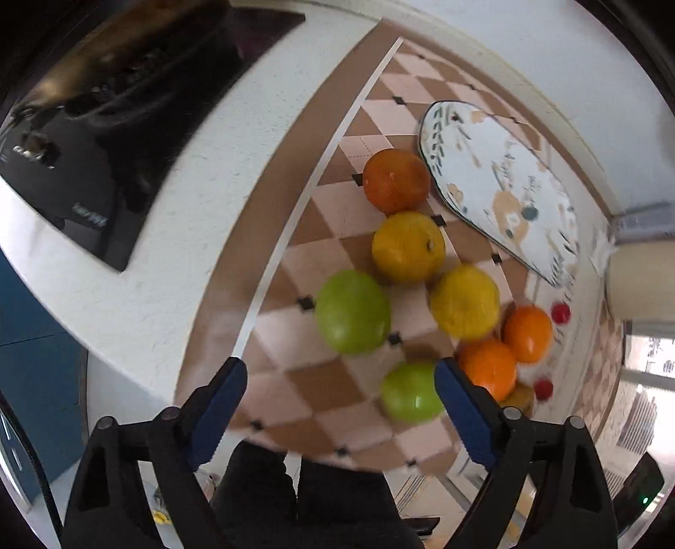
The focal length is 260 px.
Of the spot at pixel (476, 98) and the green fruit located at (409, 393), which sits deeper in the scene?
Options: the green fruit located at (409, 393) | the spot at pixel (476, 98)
the spot at pixel (476, 98)
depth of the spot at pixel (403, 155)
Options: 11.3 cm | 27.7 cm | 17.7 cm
17.7 cm
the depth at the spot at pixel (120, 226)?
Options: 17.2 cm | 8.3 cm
17.2 cm
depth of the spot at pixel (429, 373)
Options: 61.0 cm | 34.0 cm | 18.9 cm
18.9 cm
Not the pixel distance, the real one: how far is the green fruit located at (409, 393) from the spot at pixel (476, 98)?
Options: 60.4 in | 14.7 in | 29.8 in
14.7 in
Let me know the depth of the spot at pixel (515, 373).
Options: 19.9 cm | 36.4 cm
19.9 cm
